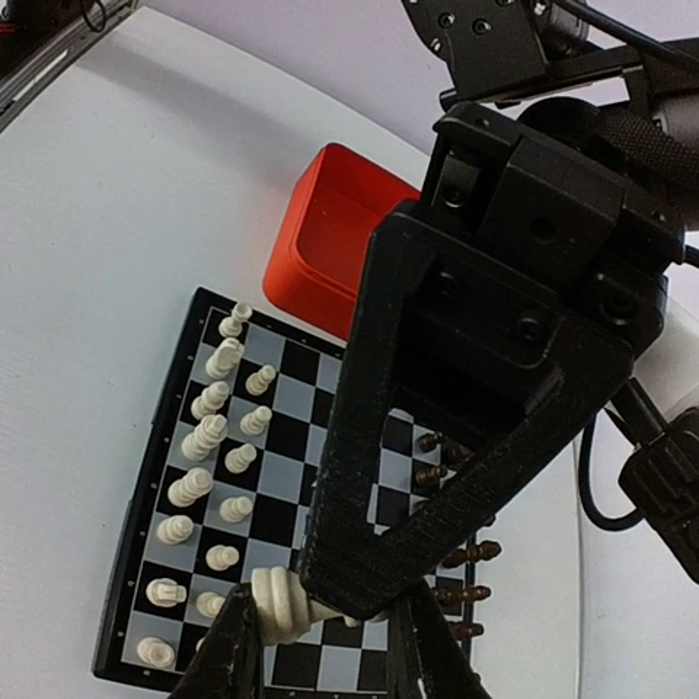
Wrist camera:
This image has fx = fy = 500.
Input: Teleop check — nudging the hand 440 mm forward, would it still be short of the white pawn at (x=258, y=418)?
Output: No
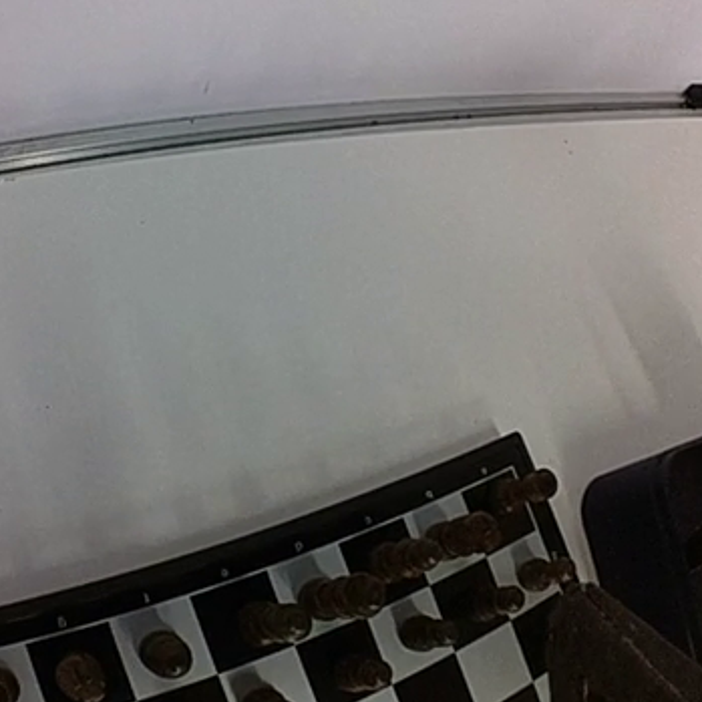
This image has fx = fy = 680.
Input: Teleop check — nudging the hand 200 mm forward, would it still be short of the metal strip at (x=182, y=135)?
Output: Yes
